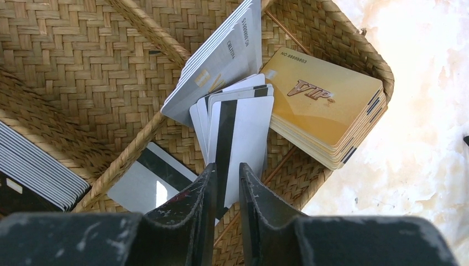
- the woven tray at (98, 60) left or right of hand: left
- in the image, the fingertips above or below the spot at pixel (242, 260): above
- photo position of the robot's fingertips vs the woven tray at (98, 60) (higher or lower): lower
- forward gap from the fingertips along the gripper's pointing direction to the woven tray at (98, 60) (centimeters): 7.5
